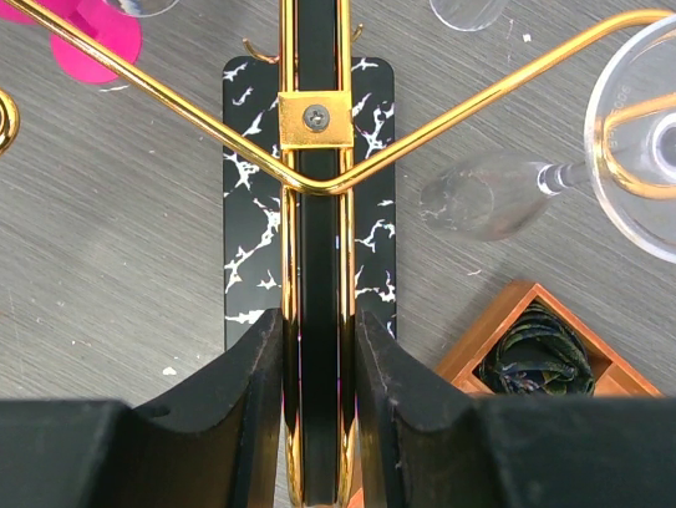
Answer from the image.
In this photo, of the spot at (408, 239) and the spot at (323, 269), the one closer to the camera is the spot at (323, 269).
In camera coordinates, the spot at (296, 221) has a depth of 13.4 cm.
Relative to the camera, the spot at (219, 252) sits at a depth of 41.0 cm.
